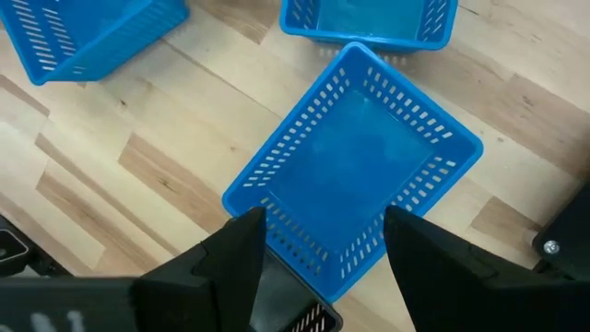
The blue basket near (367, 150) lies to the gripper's right.
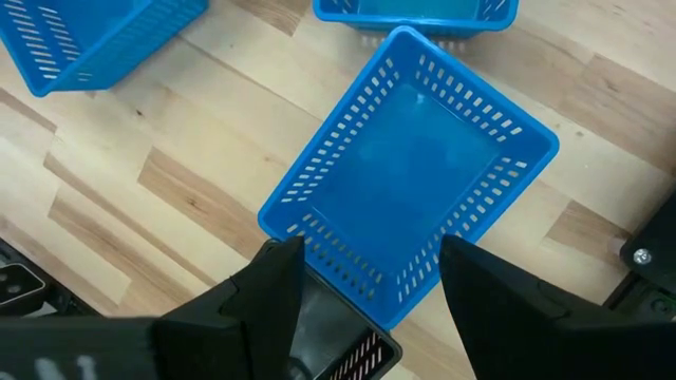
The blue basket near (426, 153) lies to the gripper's right.
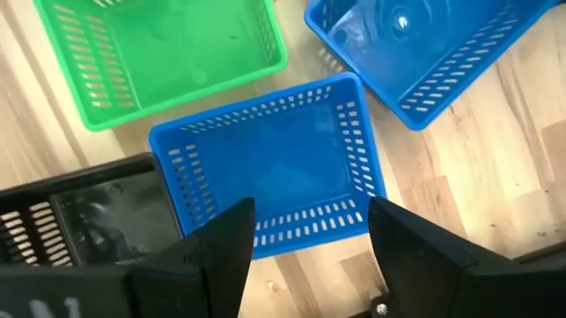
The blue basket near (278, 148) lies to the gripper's left.
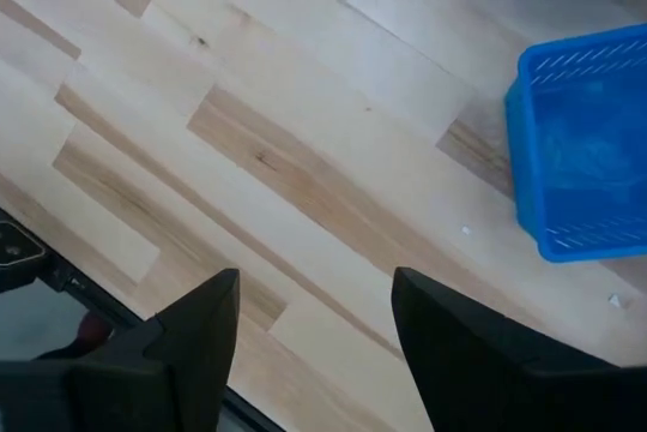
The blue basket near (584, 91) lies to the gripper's right.
